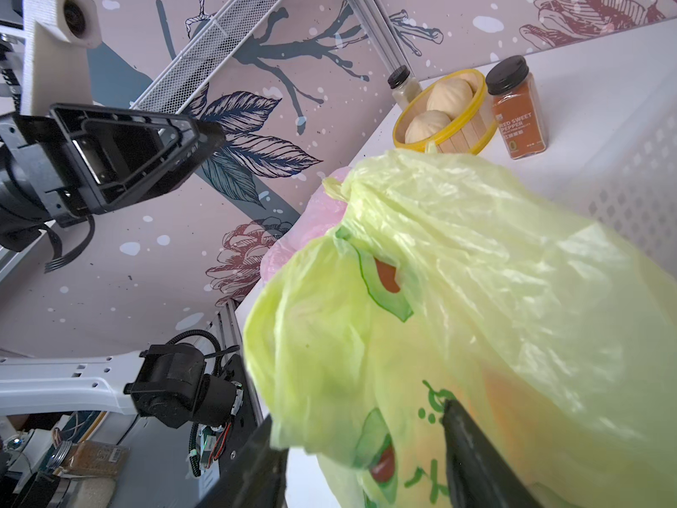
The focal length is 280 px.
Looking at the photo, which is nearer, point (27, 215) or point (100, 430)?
point (27, 215)

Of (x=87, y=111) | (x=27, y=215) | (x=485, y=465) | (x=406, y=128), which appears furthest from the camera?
(x=406, y=128)

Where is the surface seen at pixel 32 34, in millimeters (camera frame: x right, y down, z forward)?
(-187, -126, 193)

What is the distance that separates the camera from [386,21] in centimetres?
69.8

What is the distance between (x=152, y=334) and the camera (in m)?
0.723

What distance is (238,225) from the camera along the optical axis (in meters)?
0.727

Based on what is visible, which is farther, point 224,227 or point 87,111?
point 224,227

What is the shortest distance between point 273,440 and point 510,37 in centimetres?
70.2

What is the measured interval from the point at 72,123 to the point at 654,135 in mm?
381

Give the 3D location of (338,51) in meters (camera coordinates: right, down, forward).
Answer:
(0.003, -0.468, 0.702)

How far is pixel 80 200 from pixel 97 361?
0.306 m

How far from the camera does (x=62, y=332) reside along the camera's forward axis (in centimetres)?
64.9

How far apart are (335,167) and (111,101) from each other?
0.470 meters

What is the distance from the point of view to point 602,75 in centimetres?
33.8

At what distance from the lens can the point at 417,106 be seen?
1.692ft

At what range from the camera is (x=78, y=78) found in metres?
0.218

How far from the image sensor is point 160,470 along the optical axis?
0.547 metres
